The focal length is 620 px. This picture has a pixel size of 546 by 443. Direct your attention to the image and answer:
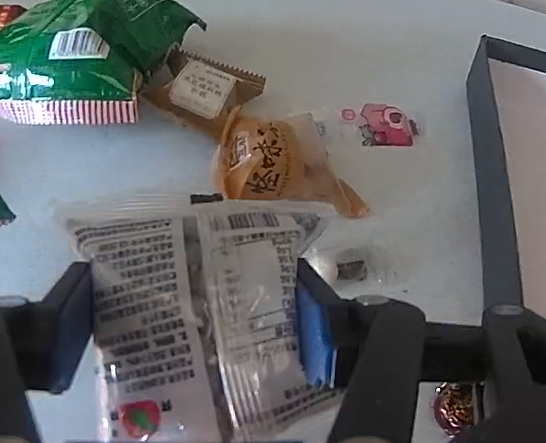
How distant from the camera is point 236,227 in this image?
0.140 metres

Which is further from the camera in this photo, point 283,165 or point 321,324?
point 283,165

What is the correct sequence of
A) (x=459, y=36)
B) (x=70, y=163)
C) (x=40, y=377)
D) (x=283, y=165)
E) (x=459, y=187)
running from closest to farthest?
(x=40, y=377) < (x=283, y=165) < (x=70, y=163) < (x=459, y=187) < (x=459, y=36)

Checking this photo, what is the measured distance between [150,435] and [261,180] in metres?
0.170

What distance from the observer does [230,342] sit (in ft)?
0.418

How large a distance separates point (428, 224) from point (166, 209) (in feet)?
0.689

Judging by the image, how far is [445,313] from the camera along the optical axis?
0.285m

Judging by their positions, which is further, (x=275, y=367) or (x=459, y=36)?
(x=459, y=36)

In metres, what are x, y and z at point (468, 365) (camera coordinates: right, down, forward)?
(0.031, 0.023, 0.092)

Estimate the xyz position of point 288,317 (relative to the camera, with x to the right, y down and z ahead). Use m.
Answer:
(0.003, 0.020, 0.130)

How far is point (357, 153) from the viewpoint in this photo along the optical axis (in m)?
0.354

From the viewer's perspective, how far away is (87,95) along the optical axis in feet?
0.907

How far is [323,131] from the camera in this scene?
349mm

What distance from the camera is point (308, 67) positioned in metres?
0.405

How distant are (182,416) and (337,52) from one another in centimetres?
34.5

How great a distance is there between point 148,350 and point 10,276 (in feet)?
0.534

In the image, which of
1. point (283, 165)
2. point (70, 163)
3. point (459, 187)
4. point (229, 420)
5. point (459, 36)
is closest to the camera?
point (229, 420)

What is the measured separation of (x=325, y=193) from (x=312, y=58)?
0.144m

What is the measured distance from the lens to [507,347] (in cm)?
8.4

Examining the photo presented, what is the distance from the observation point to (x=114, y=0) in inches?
12.24

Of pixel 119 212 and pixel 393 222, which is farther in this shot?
pixel 393 222

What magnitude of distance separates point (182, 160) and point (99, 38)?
0.080 m

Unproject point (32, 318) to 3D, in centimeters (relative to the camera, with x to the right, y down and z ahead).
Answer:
(-3.8, 1.7, 9.4)
